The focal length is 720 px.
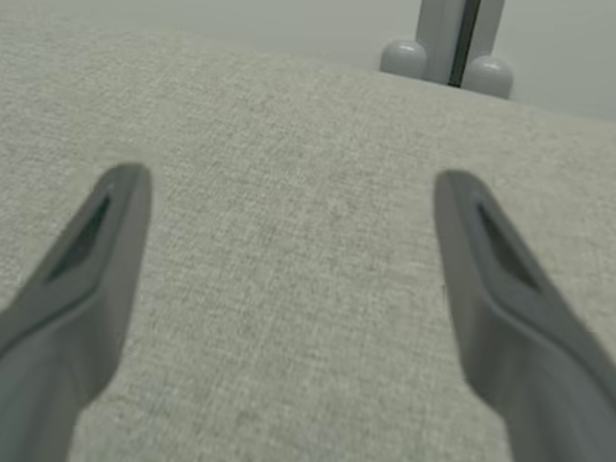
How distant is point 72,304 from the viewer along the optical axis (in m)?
0.081

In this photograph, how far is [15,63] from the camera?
284mm

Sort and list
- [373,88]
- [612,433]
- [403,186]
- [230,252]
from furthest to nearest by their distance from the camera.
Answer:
[373,88], [403,186], [230,252], [612,433]

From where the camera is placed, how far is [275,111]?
0.886ft

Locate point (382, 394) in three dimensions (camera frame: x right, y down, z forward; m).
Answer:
(0.017, 0.037, 0.170)

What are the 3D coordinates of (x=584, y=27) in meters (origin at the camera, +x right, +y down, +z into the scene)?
(0.213, -0.157, 0.537)

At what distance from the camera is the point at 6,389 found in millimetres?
71

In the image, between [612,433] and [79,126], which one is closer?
[612,433]

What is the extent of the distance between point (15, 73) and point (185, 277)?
13.7cm

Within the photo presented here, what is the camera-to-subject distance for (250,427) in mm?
160

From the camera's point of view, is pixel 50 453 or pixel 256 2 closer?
pixel 50 453

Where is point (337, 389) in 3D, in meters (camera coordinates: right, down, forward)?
(0.007, 0.036, 0.169)

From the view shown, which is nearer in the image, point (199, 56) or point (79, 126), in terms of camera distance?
point (79, 126)

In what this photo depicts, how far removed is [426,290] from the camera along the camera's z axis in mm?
196

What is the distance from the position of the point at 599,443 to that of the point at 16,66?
0.272m

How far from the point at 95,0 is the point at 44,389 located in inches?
25.79

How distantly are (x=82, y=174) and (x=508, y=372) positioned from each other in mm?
172

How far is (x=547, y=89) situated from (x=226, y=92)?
15.03 inches

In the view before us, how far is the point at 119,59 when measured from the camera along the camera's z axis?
297 mm

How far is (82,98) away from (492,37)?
39.9 cm

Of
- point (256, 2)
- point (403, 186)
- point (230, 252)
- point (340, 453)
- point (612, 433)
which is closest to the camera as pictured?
point (612, 433)

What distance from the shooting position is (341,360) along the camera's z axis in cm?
17.6

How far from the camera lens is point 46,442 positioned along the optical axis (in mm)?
71
